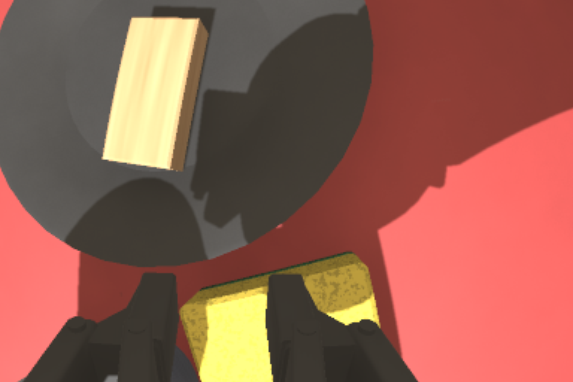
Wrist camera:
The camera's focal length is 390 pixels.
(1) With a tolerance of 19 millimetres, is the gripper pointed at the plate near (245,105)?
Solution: nope
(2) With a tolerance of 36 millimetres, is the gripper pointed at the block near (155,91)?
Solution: nope
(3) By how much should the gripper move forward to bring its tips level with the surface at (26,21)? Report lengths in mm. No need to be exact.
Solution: 103 millimetres
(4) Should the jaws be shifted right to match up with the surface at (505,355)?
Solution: yep
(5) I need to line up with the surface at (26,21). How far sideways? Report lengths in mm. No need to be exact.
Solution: left: 102 millimetres
